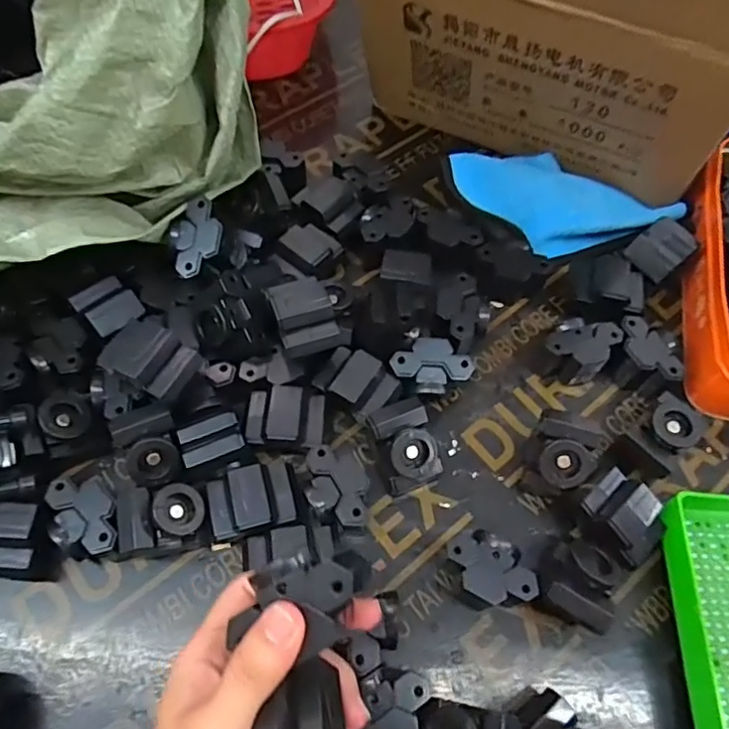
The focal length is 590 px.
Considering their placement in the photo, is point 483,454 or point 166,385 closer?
point 166,385

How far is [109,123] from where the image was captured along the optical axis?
0.348 metres

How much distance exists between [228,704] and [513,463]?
0.264 meters

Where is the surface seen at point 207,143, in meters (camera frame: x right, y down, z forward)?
(-0.110, -0.155, 0.412)

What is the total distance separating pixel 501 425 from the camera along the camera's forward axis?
43.5cm

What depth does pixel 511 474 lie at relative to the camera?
0.419m

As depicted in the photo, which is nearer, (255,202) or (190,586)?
(190,586)

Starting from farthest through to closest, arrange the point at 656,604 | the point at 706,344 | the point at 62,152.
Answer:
the point at 706,344, the point at 656,604, the point at 62,152

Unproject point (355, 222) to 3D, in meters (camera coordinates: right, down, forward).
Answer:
(-0.008, -0.117, 0.485)

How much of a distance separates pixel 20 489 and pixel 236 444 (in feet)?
0.429

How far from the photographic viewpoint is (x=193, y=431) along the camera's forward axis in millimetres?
377

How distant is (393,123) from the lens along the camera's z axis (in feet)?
1.896

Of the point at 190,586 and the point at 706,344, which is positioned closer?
the point at 190,586

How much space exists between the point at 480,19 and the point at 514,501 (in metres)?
0.340

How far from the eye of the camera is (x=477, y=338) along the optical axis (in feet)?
1.452

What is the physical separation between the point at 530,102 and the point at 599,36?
8.6 centimetres

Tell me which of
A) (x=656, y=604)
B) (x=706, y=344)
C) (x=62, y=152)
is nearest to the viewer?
(x=62, y=152)

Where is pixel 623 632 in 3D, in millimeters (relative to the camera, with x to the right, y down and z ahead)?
(165, 171, 376)

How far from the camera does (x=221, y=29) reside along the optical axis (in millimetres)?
394

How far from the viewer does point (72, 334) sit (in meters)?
0.413

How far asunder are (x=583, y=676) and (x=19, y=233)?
0.448 m

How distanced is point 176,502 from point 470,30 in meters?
0.387

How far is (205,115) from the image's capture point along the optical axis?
16.42 inches
